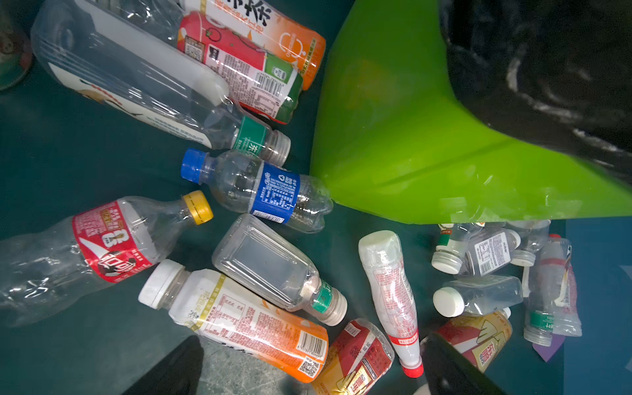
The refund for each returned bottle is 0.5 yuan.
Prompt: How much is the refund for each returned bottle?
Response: 0.5 yuan

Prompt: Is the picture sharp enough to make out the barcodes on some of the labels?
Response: Yes, the image is clear enough that barcodes can be seen on several labels.

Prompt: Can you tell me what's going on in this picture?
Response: Various empty-looking plastic bottles and some cans lie scattered on a dark surface, with a bright green object and something black and shiny at the upper right.

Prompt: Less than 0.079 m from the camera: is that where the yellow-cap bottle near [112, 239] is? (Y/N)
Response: N

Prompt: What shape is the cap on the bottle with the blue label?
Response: The cap is a short, round cylinder.

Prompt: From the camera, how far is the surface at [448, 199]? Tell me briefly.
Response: Estimated at 0.220 m.

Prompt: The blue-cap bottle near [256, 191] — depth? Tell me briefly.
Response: Estimated at 0.217 m.

